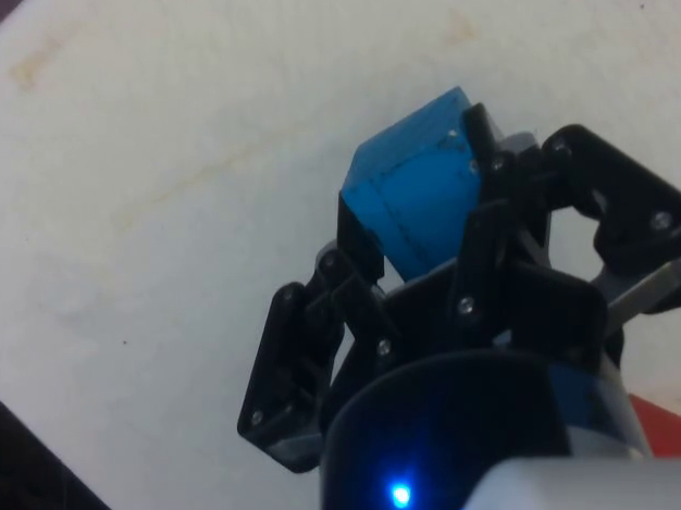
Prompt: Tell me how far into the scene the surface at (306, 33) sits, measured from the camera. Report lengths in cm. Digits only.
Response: 41.3

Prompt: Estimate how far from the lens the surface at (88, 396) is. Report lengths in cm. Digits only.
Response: 60.0

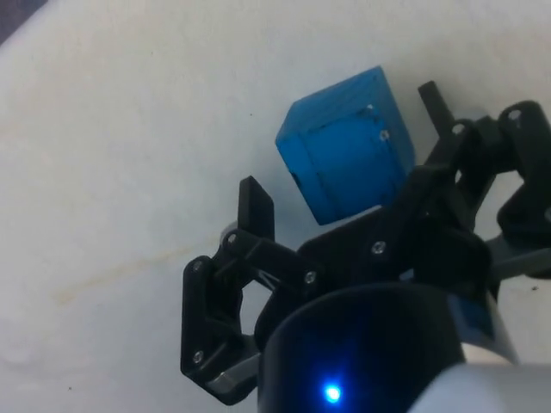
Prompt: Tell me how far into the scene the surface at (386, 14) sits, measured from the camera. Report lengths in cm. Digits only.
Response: 24.2

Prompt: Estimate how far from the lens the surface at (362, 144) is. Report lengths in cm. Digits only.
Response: 22.4

